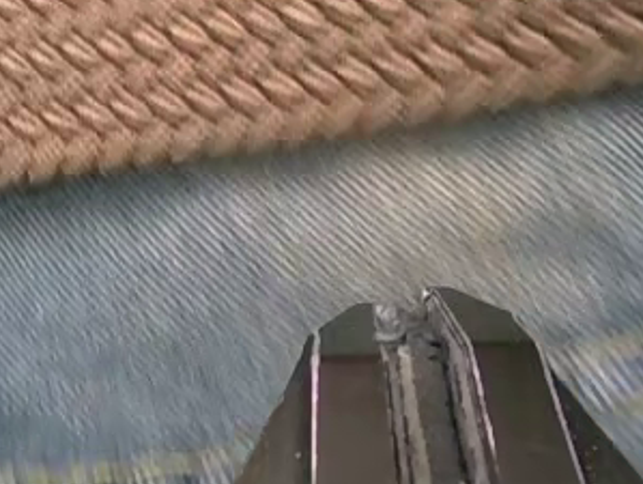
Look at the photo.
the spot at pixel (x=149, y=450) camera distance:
4.1 inches
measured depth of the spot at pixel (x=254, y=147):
4.2 inches
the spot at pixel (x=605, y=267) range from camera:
3.6 inches
